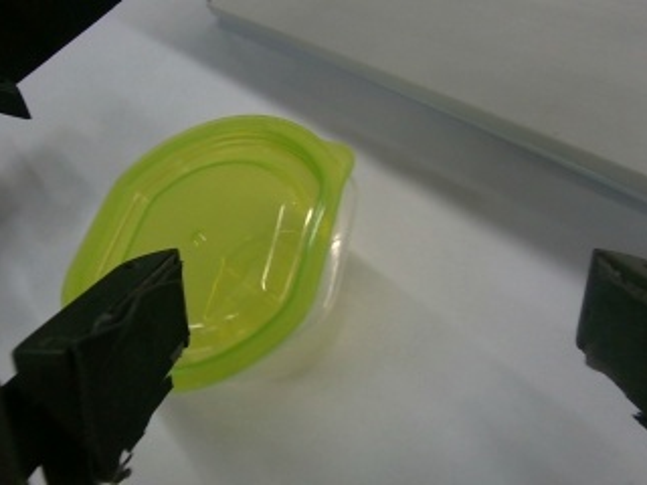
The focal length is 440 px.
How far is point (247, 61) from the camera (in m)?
0.296
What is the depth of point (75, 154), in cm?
30.8
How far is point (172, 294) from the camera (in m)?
0.083
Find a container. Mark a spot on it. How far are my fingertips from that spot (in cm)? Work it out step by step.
Where the fingertips would meet: pixel (377, 267), depth ≈ 11.2 cm
Container: pixel (237, 192), depth ≈ 16.2 cm
Ahead = object depth − fingertip depth = 16.2 − 11.2 = 5.0 cm
Right of the fingertips ≈ -4.8 cm
Down from the fingertips ≈ -2.5 cm
Total distance = √(ahead² + right² + down²) = √(5.0² + (-4.8)² + (-2.5)²) = 7.4 cm
